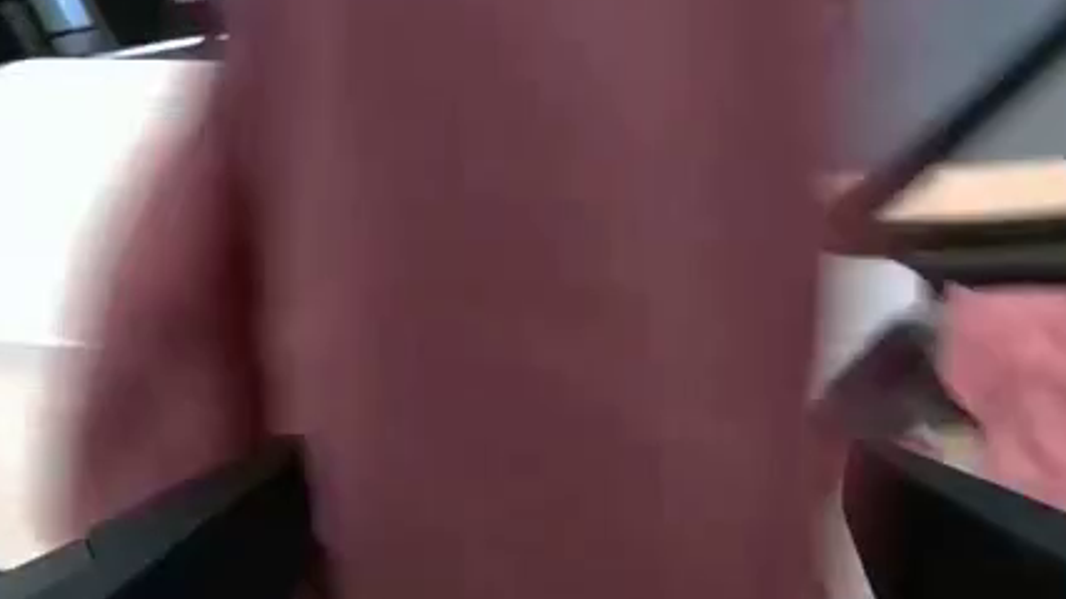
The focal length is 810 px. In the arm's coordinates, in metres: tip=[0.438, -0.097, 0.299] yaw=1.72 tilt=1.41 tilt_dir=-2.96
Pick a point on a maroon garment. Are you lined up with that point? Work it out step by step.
Maroon garment: pixel (468, 268)
Where the gripper would land if it went straight down: (586, 477)
Error right in the picture ≈ -0.007 m
Error up in the picture ≈ -0.009 m (measured in the arm's xy plane; from this camera angle, the point appears above the landing spot)
Picture right, in the arm's axes = (cos(yaw), sin(yaw)) = (cos(1.72), sin(1.72)) = (-0.149, 0.989)
Picture up, in the arm's axes = (-sin(yaw), cos(yaw)) = (-0.989, -0.149)
Move = error right × picture right + error up × picture up = -0.007 × (-0.149, 0.989) + (-0.009) × (-0.989, -0.149) = (0.010, -0.006) m
Target = tip + move = (0.438, -0.097) + (0.010, -0.006) = (0.448, -0.103) m
Length of the move = √(0.010² + (-0.006)²) = 0.012 m
Lined up (within 0.02 m)? 0.012 < 0.02, so yes
